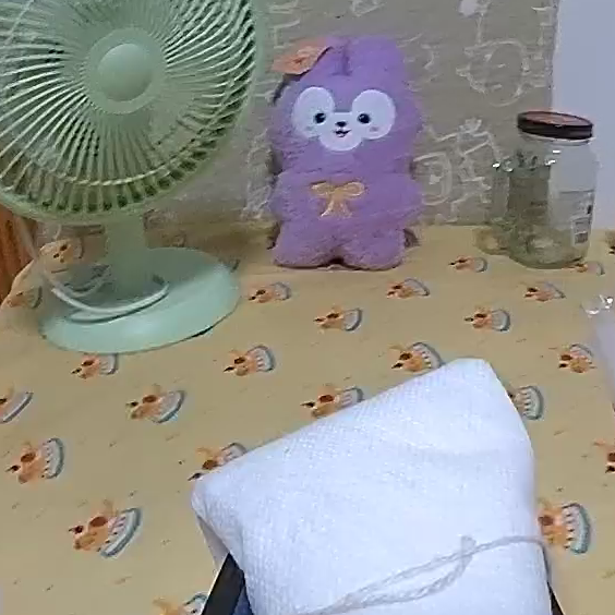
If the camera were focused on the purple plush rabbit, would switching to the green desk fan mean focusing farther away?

No

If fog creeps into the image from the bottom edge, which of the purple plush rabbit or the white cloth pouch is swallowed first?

The white cloth pouch

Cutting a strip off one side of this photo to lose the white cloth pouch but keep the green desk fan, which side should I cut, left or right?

Right

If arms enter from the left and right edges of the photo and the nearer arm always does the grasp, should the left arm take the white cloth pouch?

No

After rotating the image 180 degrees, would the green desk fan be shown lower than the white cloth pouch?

Yes

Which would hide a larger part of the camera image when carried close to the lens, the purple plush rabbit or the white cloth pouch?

The purple plush rabbit

